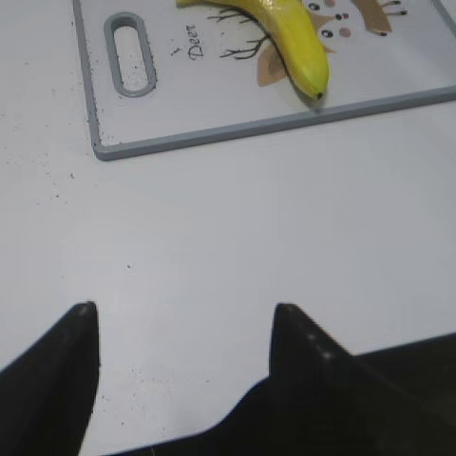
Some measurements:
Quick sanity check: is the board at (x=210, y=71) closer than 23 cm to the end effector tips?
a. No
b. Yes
a.
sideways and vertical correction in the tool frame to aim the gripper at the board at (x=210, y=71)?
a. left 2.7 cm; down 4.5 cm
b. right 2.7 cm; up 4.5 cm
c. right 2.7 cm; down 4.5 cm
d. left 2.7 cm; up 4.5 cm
b.
